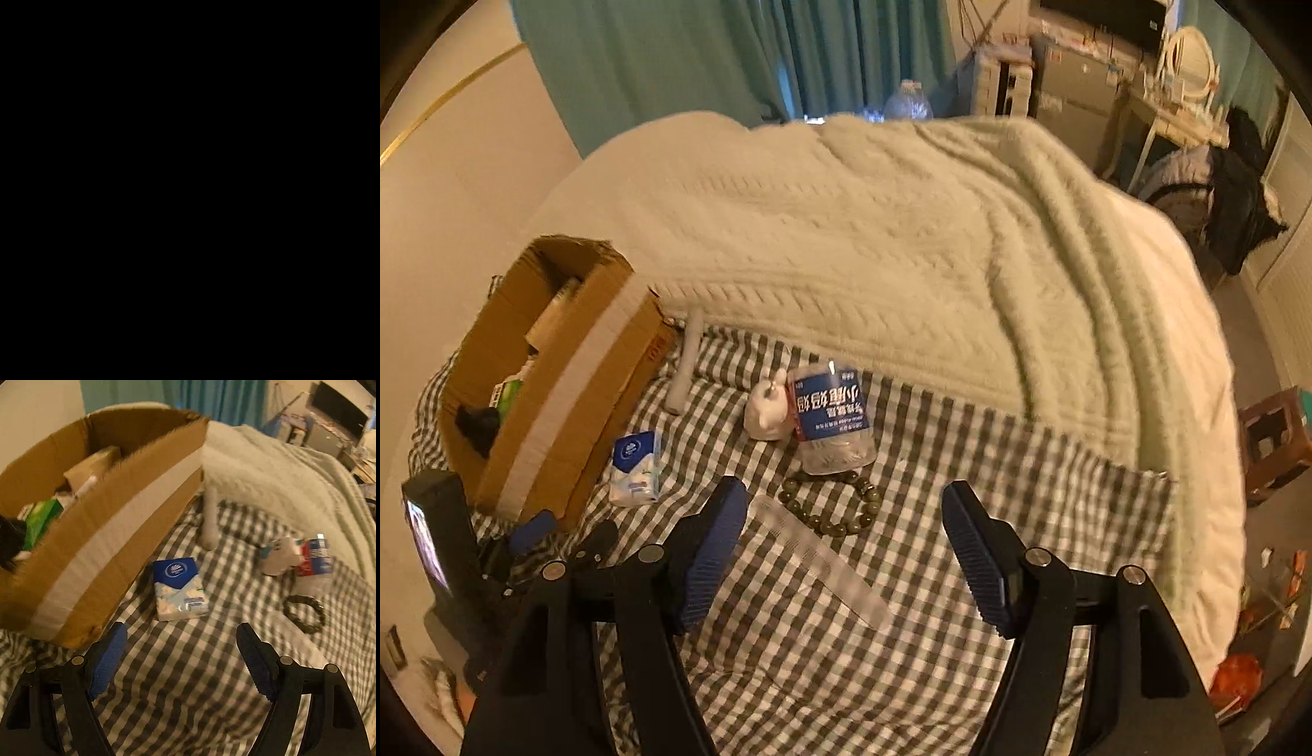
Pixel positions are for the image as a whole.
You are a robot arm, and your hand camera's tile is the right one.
Prompt: How far away from the viewer does the box at column 573, row 379 sit in cm? A rough figure will do. Digits only.
Response: 25

Prompt: Taking depth into account, what's the distance between the surface at column 1017, row 598 and the box at column 573, row 379 in cm? A rough figure will do. Digits only.
Response: 34

Prompt: Report the depth value at the surface at column 733, row 601. [cm] A rough figure will do. Digits only.
Response: 25

Prompt: Check which of the surface at column 1017, row 598 and the surface at column 585, row 389 is farther from the camera.
Response: surface at column 585, row 389

